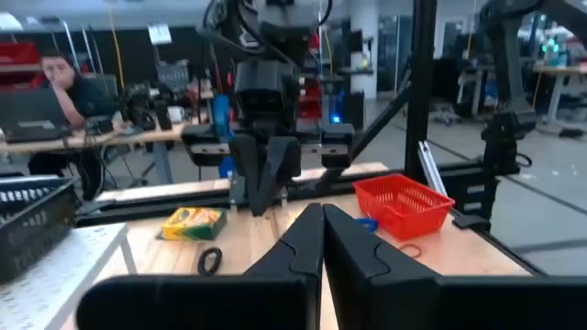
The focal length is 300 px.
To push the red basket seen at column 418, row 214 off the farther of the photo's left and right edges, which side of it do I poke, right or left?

right

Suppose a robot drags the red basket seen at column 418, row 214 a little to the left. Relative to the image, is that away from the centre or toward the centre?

toward the centre

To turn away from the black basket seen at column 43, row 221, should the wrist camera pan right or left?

right

